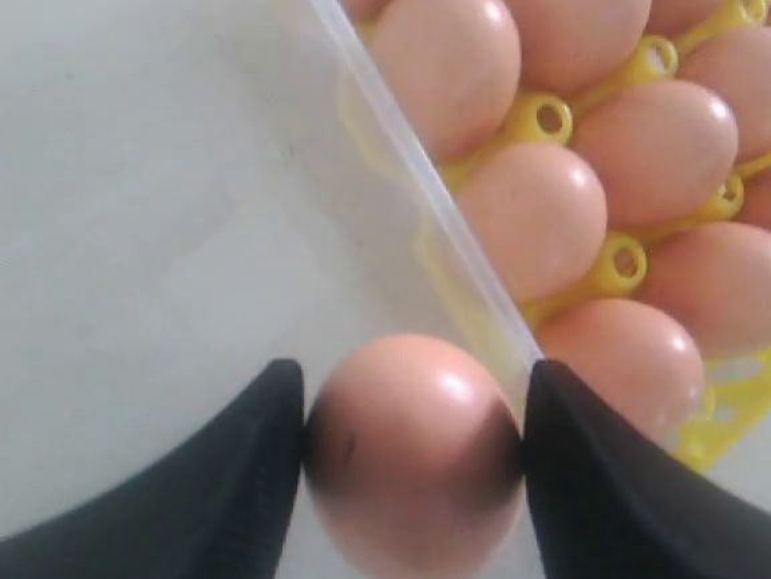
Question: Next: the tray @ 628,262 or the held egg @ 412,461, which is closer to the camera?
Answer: held egg

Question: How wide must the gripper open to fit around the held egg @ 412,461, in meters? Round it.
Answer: 0.04

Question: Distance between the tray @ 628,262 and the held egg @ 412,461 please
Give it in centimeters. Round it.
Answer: 12

